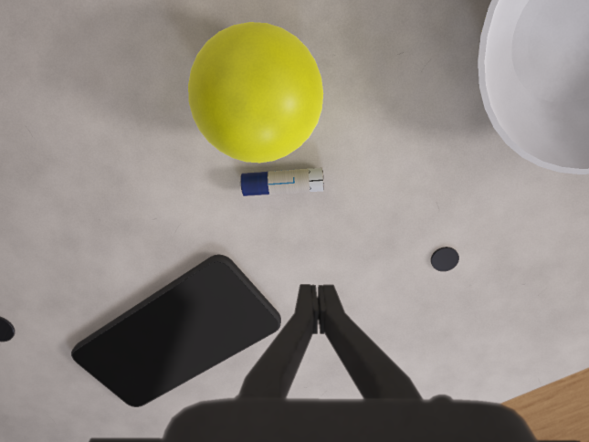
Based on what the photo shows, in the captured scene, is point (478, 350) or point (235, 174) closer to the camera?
point (235, 174)

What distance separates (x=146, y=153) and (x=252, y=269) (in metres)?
0.104

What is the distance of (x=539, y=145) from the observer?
8.85 inches

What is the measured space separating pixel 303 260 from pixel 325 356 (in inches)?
3.49

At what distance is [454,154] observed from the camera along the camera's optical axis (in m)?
0.255

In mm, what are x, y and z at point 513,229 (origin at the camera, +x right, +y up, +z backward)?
(144, -6, -276)

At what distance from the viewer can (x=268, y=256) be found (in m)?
0.288

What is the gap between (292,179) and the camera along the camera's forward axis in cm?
24.9

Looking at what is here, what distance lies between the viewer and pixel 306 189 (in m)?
0.252

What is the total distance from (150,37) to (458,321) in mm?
279

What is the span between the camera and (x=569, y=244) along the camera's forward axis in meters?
0.281

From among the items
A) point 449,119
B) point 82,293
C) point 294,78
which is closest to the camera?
point 294,78

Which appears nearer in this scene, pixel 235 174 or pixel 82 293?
pixel 235 174

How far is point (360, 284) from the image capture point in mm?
297

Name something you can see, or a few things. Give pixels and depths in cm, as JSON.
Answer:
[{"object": "ball", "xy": [255, 92], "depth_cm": 17.7}, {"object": "phone", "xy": [178, 332], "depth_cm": 30.8}, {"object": "bowl", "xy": [555, 68], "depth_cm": 22.9}, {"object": "coin", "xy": [445, 258], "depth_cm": 28.4}, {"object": "battery", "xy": [282, 182], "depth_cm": 24.9}]

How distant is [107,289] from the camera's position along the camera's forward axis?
0.302 m

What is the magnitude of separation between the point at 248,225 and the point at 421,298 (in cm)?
13.5

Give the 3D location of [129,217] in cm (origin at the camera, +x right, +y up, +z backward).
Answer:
(-11.0, 0.2, -27.7)
